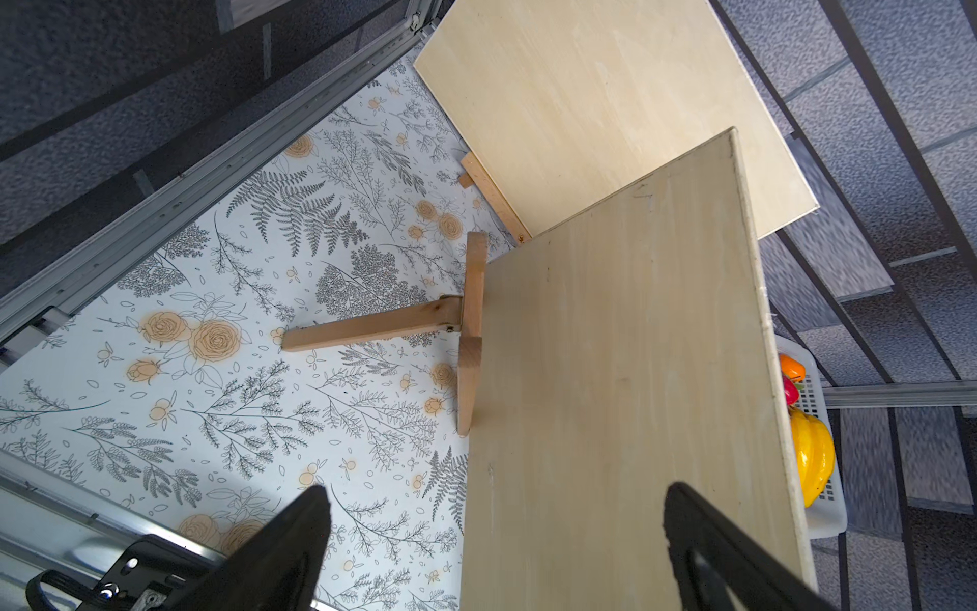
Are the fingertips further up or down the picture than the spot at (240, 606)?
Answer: Up
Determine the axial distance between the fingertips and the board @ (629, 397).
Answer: 5.2 inches
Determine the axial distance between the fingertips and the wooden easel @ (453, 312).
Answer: 6.3 inches
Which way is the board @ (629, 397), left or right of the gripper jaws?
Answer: Right
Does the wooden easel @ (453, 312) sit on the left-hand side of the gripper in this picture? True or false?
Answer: True
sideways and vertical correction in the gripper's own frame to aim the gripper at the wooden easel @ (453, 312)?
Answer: Left by 1.2 inches; down by 1.3 inches
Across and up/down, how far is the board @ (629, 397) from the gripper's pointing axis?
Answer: Right by 3.9 inches; down by 3.2 inches
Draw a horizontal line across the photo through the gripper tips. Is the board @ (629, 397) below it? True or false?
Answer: False
